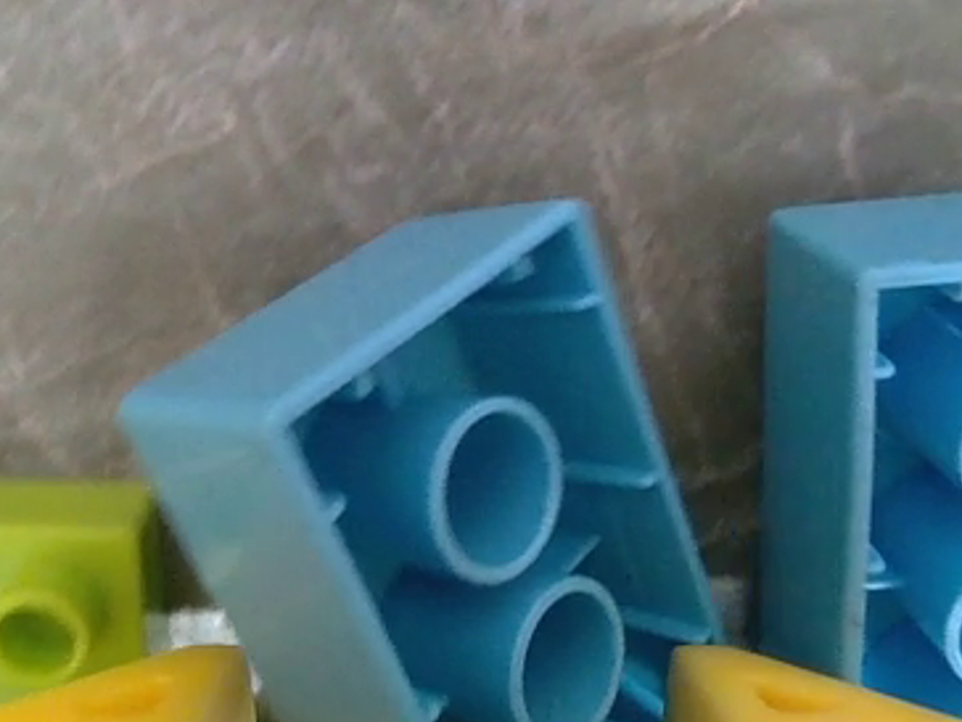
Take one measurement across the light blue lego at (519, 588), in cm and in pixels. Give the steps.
Physical size ≈ 3.6 cm
Edges: (259, 673), (689, 534)
Apparent size = √((689 - 259)² + (673 - 534)²) = 452 px
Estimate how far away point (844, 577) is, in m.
0.08
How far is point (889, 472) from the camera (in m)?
0.09
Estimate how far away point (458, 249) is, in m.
0.08
